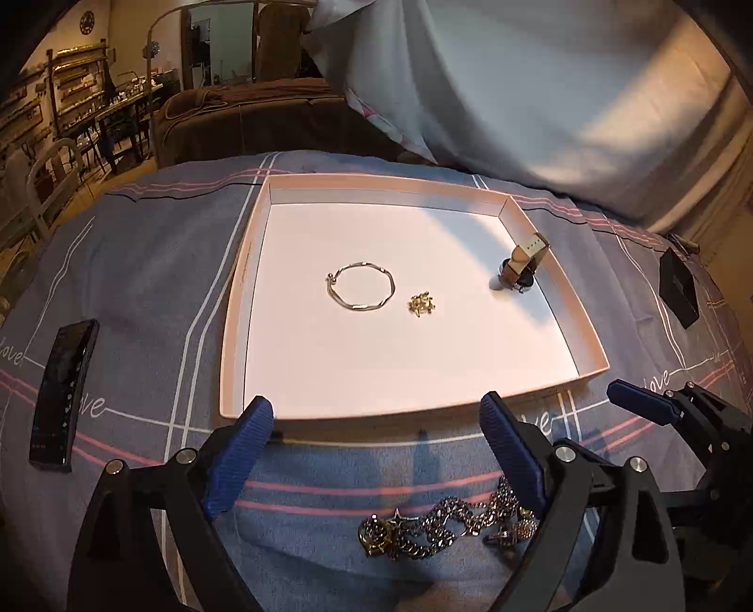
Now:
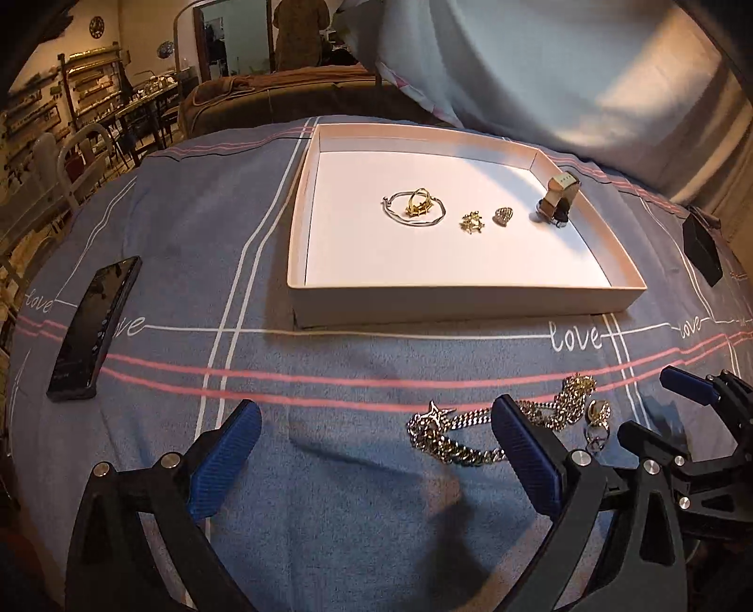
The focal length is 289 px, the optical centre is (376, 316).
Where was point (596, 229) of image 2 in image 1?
[563, 296]
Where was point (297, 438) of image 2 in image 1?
[245, 533]
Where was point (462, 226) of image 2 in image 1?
[411, 308]
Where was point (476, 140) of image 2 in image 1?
[440, 189]
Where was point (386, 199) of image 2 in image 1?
[331, 275]
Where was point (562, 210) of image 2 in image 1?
[527, 272]
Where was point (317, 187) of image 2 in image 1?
[262, 255]
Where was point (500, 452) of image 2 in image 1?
[426, 550]
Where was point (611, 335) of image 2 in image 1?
[564, 416]
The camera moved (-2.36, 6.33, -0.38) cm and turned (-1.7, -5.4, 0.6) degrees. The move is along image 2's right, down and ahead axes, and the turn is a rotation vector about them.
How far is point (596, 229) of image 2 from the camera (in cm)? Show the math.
Match in image 1: (563, 296)
Lens distortion: too large to triangulate
Estimated depth ≈ 23.5 cm
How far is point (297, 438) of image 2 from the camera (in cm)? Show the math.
Match in image 1: (245, 533)
Lens distortion: too large to triangulate
Estimated depth ≈ 13.8 cm
